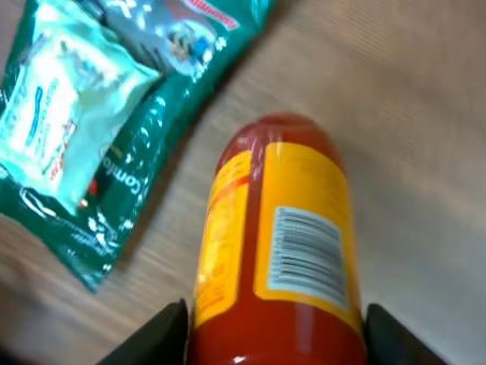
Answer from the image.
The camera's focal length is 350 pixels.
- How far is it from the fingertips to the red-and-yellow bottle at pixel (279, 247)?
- Approximately 0.9 inches.
